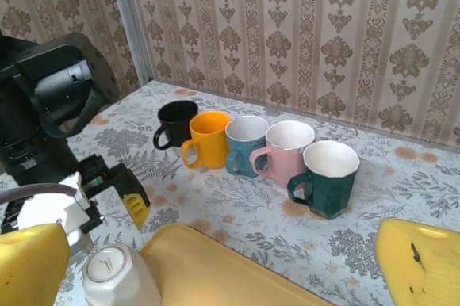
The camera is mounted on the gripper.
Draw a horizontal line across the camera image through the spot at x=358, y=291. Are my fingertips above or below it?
Above.

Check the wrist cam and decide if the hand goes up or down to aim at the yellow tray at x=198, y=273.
Down.

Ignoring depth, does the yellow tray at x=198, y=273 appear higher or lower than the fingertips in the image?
Lower.

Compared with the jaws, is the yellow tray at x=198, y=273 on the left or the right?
Left.

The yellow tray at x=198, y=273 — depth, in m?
0.459 meters.

